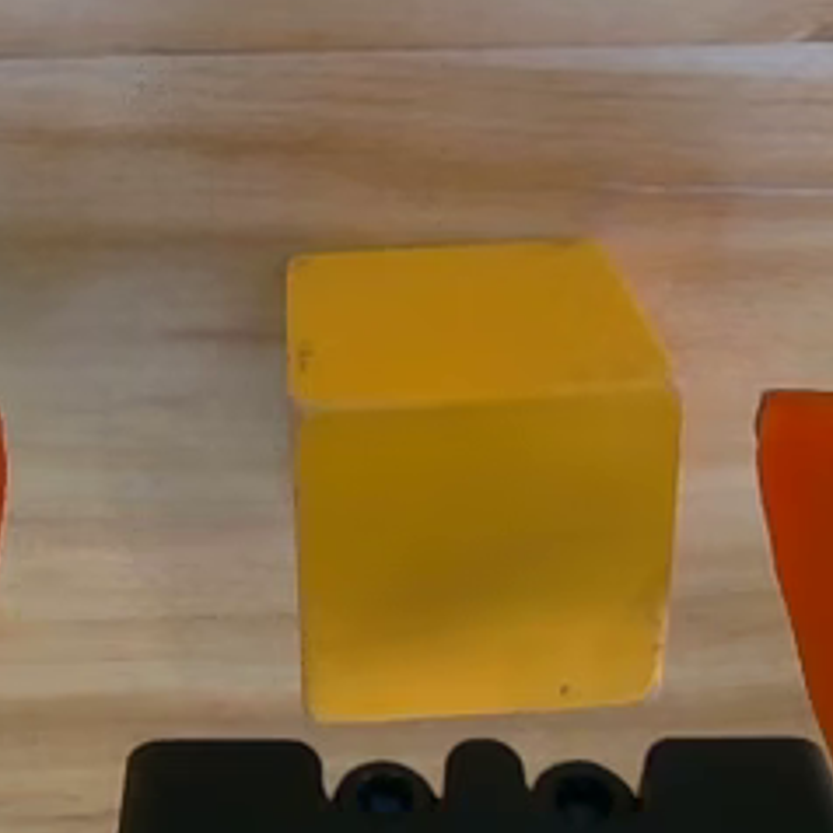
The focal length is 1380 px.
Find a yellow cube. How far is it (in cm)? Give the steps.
Position in the image: (474, 474)
Edge pixels: (296, 488), (678, 471)
Apparent size = sqrt((678 - 296)**2 + (488 - 471)**2) = 382 px
Real size ~ 3.7 cm
Depth = focal length * real size / apparent size = 1380 * 3.7 / 382 = 13.4 cm
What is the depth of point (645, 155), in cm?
16.3
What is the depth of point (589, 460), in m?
0.13
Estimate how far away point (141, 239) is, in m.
0.17
